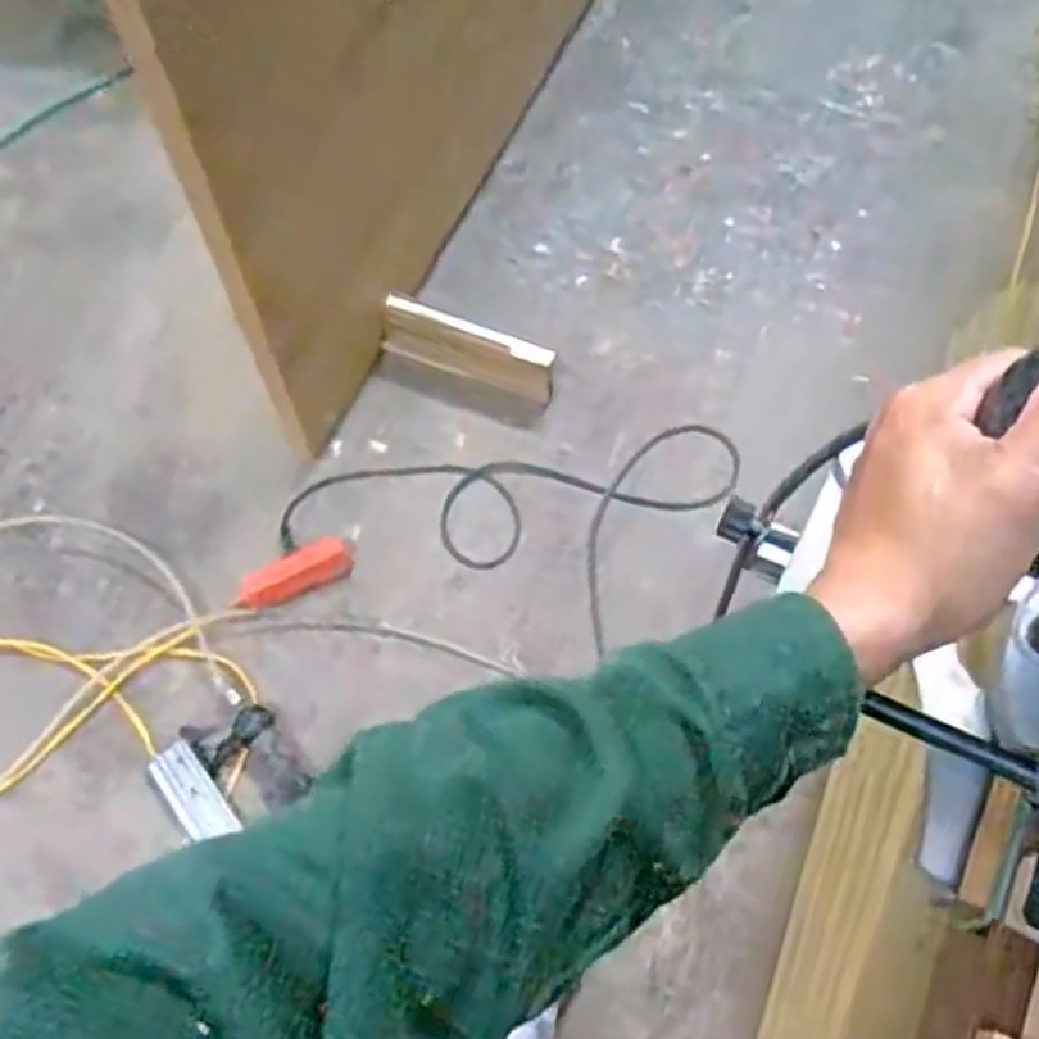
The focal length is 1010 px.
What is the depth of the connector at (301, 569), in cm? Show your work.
Edges: (234, 603), (353, 552)
Real size ≈ 18.9 cm
Size in the image = √((353 − 234)² + (603 − 552)²) = 129 px
Depth = focal length × real size ÷ size in the image = 1010 × 18.9 ÷ 129 = 148.0 cm
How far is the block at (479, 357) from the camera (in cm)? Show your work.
Edges: (383, 319), (552, 380)
Real size ≈ 28.1 cm
Size in the image = √((552 − 383)² + (380 − 319)²) = 180 px
Depth = focal length × real size ÷ size in the image = 1010 × 28.1 ÷ 180 = 157.7 cm
